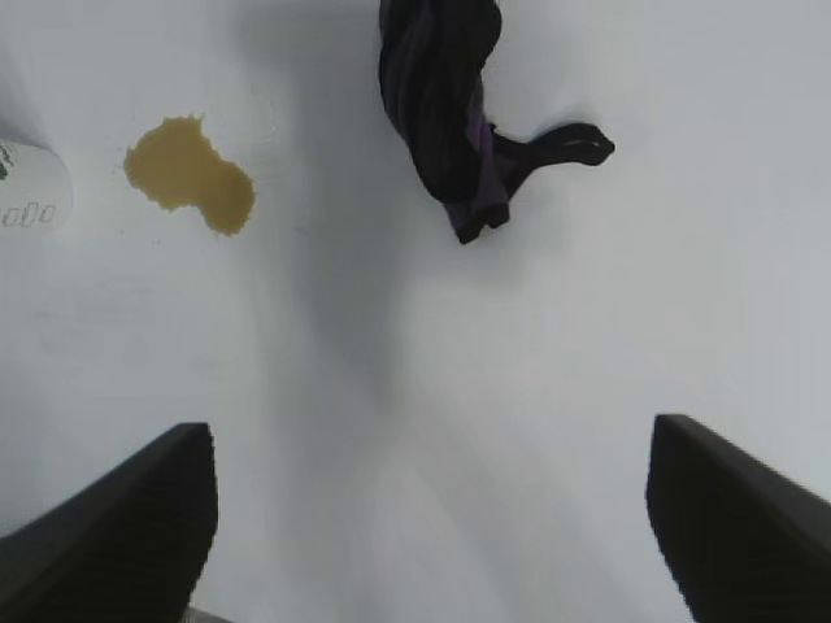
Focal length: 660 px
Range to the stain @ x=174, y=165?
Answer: Approx. 40.7 centimeters.
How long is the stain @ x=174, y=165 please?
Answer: Approx. 8.6 centimeters.
